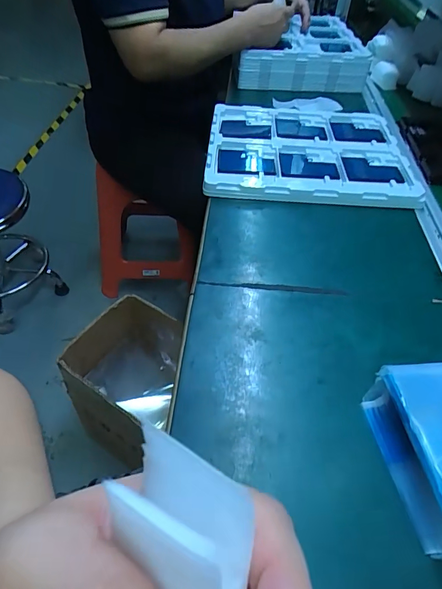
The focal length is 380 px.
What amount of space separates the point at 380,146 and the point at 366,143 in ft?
0.081

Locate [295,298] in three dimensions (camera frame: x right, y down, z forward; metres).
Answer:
(0.084, 0.005, 0.431)

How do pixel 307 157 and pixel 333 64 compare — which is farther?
pixel 333 64

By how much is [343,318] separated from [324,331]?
30mm

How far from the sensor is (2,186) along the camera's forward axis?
1.105m

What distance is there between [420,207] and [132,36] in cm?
59.5

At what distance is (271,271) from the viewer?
457mm

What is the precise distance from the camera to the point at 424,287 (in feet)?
1.477

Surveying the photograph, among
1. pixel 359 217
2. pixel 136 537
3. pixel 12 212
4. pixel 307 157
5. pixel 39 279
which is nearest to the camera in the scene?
pixel 136 537

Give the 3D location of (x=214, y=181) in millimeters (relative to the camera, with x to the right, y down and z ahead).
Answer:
(-9, -162, 550)

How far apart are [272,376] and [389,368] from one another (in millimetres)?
103

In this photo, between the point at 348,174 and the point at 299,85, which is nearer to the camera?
the point at 348,174

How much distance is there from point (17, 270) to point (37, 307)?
140 millimetres

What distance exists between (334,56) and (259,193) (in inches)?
18.09

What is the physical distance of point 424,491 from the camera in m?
0.295

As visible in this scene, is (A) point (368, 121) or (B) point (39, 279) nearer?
(A) point (368, 121)

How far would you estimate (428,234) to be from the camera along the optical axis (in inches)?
20.72

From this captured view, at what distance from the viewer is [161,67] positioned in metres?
0.770

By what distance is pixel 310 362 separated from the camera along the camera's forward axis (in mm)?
374

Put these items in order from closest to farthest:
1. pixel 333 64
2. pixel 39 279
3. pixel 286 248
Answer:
pixel 286 248, pixel 333 64, pixel 39 279

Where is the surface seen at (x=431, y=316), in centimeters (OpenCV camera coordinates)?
(23.0, 2.4, 41.9)

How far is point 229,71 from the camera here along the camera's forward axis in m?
0.811

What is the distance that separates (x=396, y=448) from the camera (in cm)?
31.7
